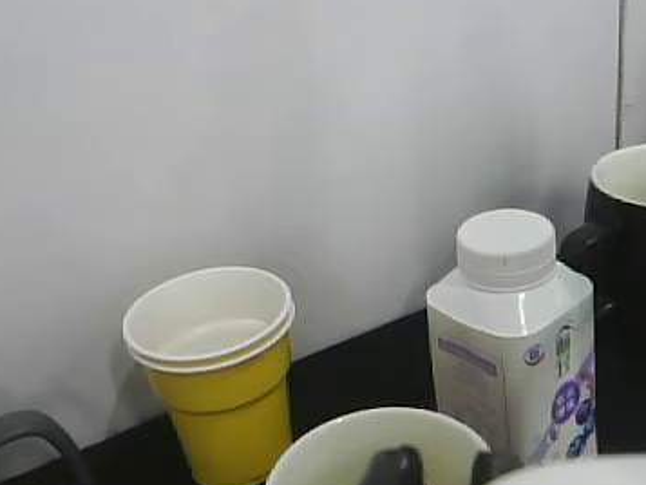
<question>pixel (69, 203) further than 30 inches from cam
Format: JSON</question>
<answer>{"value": false}</answer>
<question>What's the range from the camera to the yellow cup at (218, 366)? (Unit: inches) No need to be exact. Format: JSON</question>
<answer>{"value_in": 14}</answer>
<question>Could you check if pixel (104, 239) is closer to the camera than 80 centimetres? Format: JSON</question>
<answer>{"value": true}</answer>
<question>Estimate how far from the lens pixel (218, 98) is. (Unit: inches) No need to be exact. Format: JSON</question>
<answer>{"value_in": 16}</answer>
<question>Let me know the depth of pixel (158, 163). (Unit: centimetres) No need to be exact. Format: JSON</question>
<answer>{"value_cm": 40}</answer>
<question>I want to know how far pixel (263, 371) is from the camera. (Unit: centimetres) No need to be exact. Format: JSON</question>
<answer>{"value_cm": 37}</answer>
